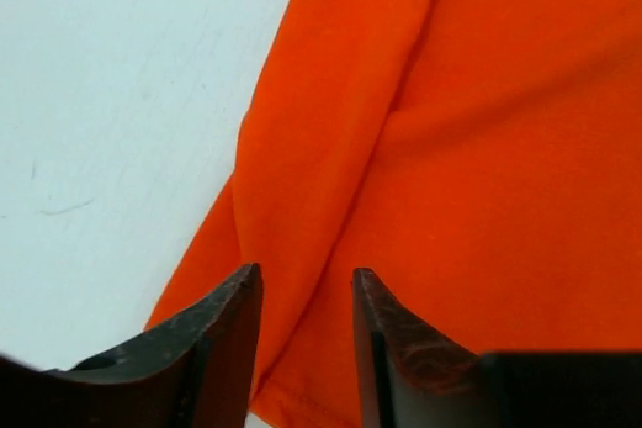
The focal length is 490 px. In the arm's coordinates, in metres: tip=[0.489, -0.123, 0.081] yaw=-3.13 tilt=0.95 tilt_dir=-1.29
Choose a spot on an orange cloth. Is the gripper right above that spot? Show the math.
Orange cloth: pixel (486, 120)
Spot straight below the gripper: (360, 266)
Offset right in the image ≈ 0.051 m
Offset up in the image ≈ 0.057 m
Image right, in the arm's axes = (cos(yaw), sin(yaw)) = (cos(-3.13), sin(-3.13)) = (-1.000, -0.012)
Image up, in the arm's axes = (-sin(yaw), cos(yaw)) = (0.012, -1.000)
Move = offset right × image right + offset up × image up = 0.051 × (-1.000, -0.012) + 0.057 × (0.012, -1.000) = (-0.050, -0.058) m
New position = tip + move = (0.489, -0.123) + (-0.050, -0.058) = (0.439, -0.181) m
Length of the move = √((-0.050)² + (-0.058)²) = 0.077 m
Lined up (within 0.02 m)? 0.077 ≥ 0.02, so no
